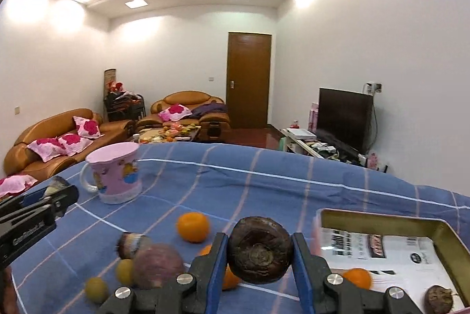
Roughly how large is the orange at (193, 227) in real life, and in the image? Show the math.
Actual size ~ 3.8 cm
Edges: (193, 212), (193, 244)
Size in the image = 244 - 212 = 32 px
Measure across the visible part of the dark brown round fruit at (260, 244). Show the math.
Actual size ~ 3.7 cm
Edges: (260, 216), (260, 284)
Size in the image = 284 - 216 = 68 px
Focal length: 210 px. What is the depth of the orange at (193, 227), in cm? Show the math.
Depth = focal length * actual size / size in the image = 210 * 3.8 / 32 = 24.9 cm
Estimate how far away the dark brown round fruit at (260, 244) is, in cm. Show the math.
Depth = focal length * actual size / size in the image = 210 * 3.7 / 68 = 11.4 cm
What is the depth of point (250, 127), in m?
4.449
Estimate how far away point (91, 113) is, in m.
2.591
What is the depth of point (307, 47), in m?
2.391
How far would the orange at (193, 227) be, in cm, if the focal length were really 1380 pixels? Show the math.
Depth = focal length * actual size / size in the image = 1380 * 3.8 / 32 = 163.9 cm
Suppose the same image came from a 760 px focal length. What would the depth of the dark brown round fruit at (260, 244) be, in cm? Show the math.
Depth = focal length * actual size / size in the image = 760 * 3.7 / 68 = 41.4 cm
